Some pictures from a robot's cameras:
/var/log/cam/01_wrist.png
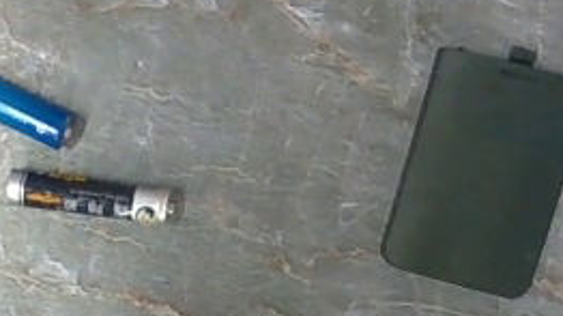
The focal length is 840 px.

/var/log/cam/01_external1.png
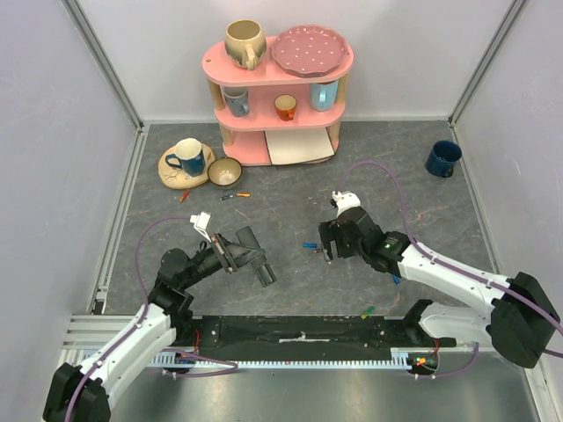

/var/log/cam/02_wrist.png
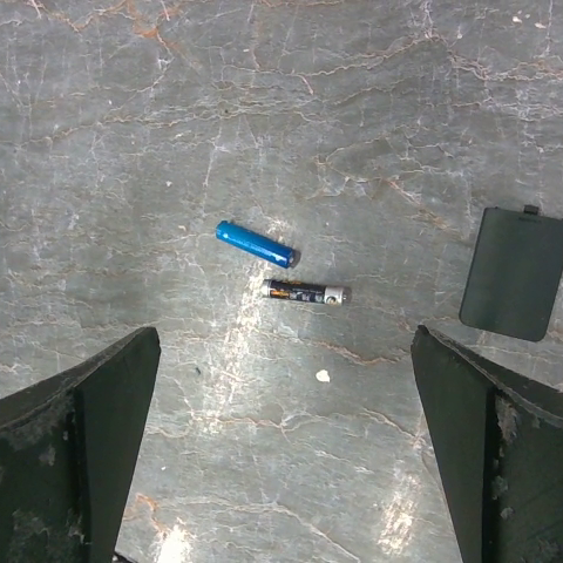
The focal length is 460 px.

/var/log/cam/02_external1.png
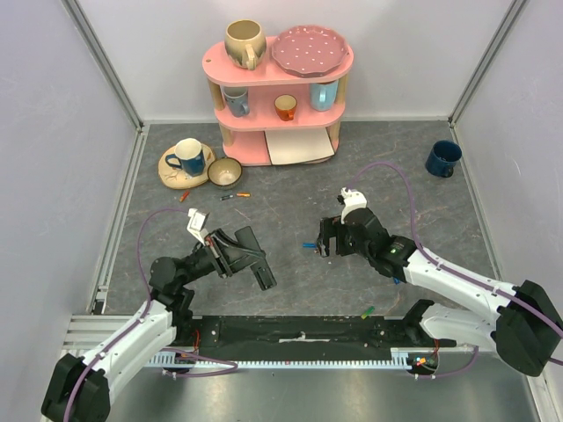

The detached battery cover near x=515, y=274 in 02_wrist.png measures 4 centimeters across.
